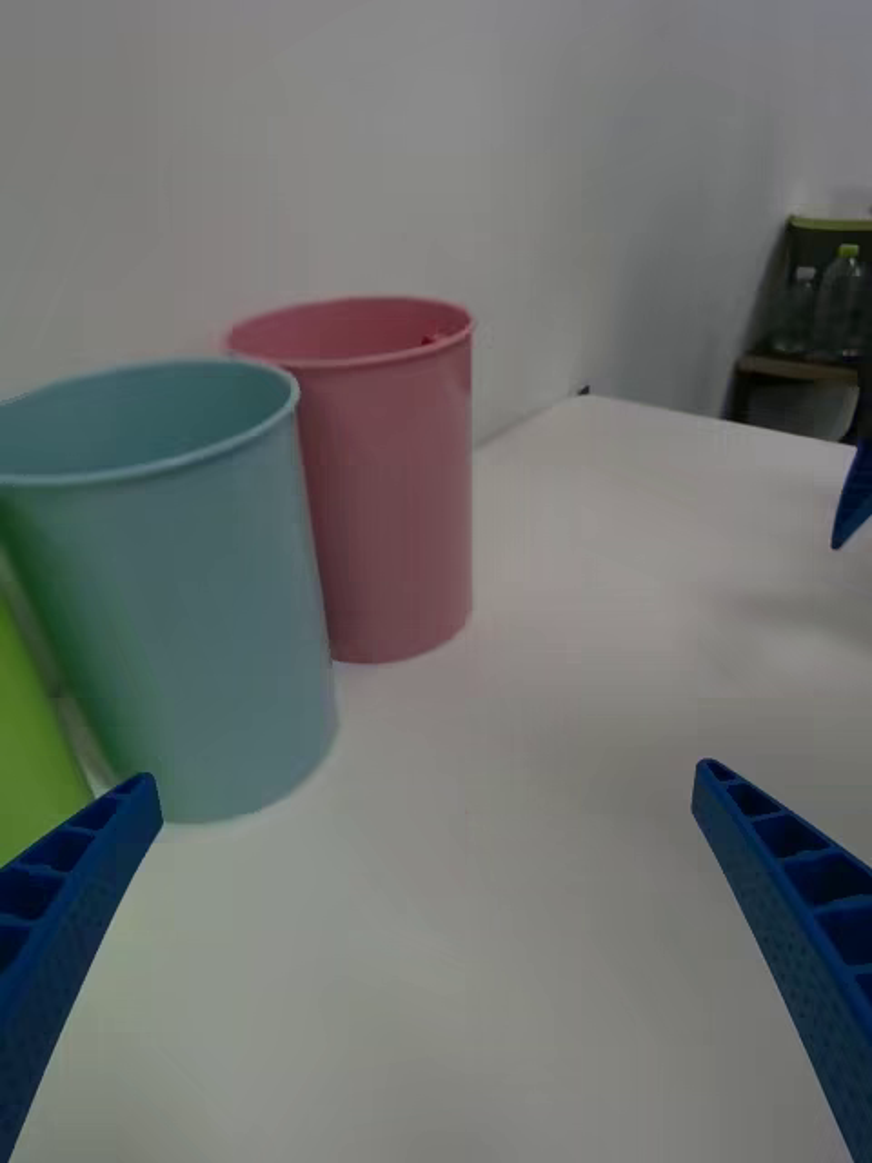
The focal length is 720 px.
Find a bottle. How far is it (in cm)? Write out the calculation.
Location: (840, 317)
Opposite edges: (837, 359), (844, 245)
Size in pixels = √((844 − 837)² + (359 − 245)²) = 114 px
Real size ≈ 20.6 cm
Distance = focal length × real size ÷ size in pixels = 720 × 20.6 ÷ 114 = 130.1 cm
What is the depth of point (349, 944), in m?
0.348
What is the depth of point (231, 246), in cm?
52.4
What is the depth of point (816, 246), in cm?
136.0
